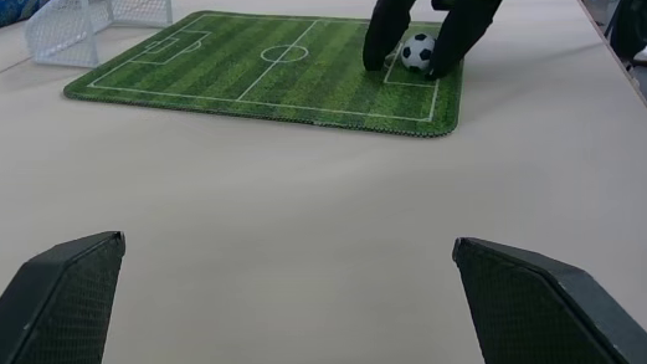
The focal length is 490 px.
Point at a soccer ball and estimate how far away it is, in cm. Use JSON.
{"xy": [417, 51], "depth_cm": 29.2}
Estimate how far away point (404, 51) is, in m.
0.300
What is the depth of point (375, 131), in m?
0.241
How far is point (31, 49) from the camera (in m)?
0.348
